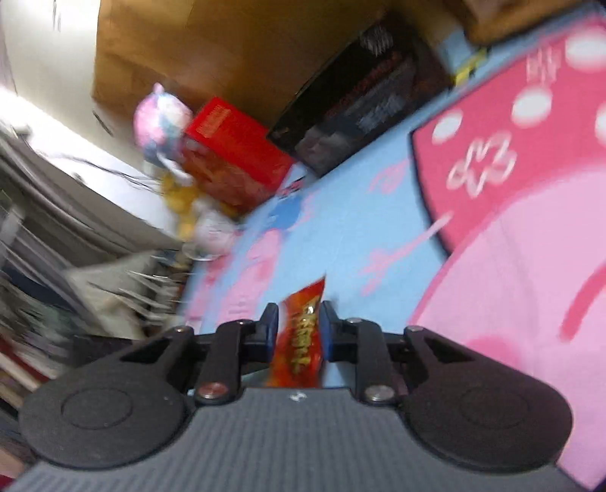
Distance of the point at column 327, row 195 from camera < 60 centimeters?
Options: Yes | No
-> Yes
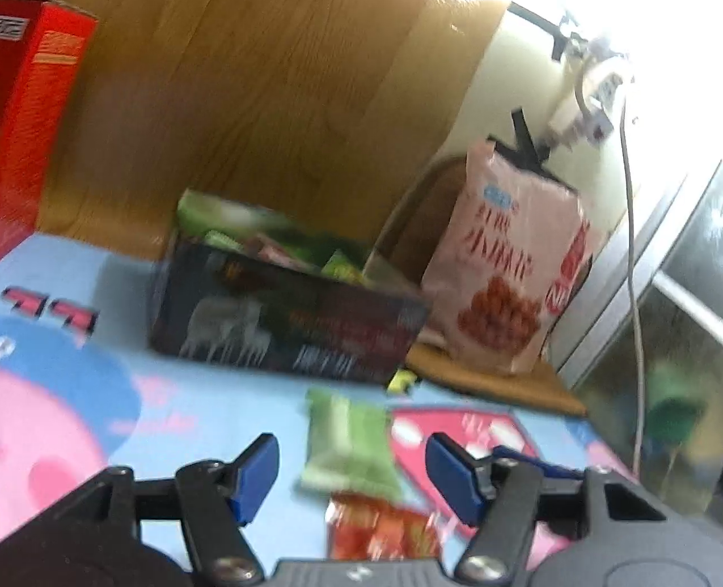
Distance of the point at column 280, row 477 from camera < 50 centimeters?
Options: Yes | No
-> Yes
